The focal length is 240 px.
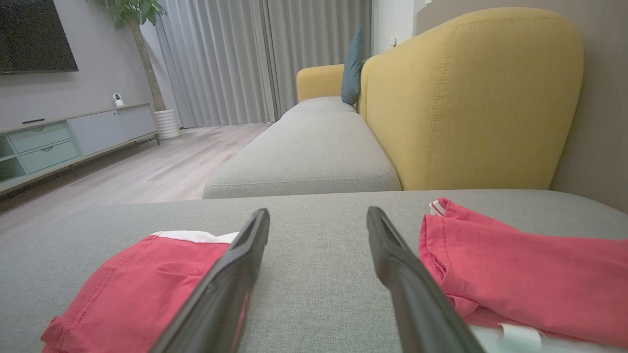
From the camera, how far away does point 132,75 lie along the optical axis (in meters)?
2.878

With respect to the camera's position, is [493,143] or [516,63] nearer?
[516,63]

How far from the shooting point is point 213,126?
3884 millimetres

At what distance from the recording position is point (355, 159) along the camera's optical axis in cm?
68.7

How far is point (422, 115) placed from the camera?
527 millimetres

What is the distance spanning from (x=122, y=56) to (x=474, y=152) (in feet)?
12.297

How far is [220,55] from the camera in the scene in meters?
3.427

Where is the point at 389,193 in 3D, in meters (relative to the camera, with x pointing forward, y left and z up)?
(0.450, -0.140, 0.004)

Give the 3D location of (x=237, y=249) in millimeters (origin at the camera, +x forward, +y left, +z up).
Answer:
(83, 26, -18)

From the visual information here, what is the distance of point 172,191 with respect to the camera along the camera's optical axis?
4.997 feet

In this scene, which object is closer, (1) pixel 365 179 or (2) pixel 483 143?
(2) pixel 483 143

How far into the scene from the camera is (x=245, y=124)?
3.766 m

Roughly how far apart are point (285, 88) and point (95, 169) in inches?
98.83

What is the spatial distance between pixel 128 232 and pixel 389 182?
570 mm

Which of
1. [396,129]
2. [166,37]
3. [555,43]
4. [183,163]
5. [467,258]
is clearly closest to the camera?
[467,258]

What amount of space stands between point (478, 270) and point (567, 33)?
20.80 inches

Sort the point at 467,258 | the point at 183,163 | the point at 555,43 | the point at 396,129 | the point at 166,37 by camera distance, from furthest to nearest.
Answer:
the point at 166,37 > the point at 183,163 > the point at 396,129 > the point at 555,43 > the point at 467,258

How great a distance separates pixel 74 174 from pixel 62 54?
109.1cm

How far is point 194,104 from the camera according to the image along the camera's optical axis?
148.17 inches

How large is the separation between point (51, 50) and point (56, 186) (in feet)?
3.986

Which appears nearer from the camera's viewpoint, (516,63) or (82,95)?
(516,63)

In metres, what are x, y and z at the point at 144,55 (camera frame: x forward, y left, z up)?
(2.889, 2.087, 1.732)

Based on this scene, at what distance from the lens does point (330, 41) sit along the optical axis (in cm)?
327.5
